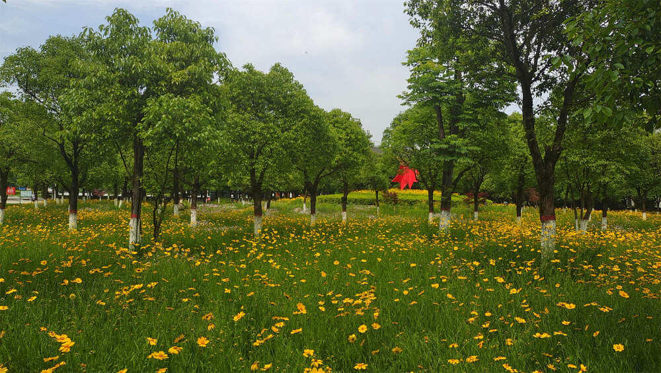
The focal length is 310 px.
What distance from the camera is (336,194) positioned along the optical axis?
5000 cm

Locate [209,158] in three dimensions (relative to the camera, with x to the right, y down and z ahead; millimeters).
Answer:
(-4217, -982, 10695)

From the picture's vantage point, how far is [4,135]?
1541 cm

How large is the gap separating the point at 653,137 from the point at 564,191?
793cm

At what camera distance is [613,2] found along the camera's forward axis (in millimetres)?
3529

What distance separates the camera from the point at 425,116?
1708 cm

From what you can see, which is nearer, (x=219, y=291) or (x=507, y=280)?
(x=219, y=291)

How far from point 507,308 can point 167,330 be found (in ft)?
17.2

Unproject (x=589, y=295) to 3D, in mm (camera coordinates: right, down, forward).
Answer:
(4543, 1921, 5371)

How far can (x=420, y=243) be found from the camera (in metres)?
10.7

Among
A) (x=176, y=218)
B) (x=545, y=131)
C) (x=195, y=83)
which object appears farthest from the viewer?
(x=176, y=218)

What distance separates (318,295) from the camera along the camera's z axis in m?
5.48

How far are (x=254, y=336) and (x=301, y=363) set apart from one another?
103 cm

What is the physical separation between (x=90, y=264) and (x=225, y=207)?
29999 millimetres

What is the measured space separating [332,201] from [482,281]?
37671mm

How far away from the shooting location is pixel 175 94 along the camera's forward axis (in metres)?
9.97

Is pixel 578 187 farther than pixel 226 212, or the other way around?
pixel 226 212

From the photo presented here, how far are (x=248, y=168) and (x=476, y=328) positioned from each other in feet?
33.7

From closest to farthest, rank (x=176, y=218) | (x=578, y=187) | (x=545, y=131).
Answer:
(x=545, y=131)
(x=578, y=187)
(x=176, y=218)

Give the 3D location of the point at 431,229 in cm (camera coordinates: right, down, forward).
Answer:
(495, 213, 1503)

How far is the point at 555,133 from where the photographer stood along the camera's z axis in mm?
8273

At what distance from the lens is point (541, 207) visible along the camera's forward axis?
8461 millimetres

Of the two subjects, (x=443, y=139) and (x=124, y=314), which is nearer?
(x=124, y=314)
